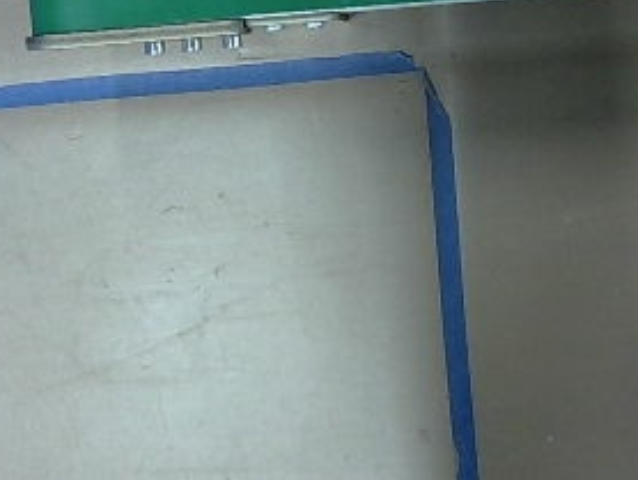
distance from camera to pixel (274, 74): 449 mm
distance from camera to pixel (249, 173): 457 mm
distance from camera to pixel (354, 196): 456 mm
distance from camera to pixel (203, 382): 475 mm
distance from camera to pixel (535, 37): 440 mm
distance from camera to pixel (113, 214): 464 mm
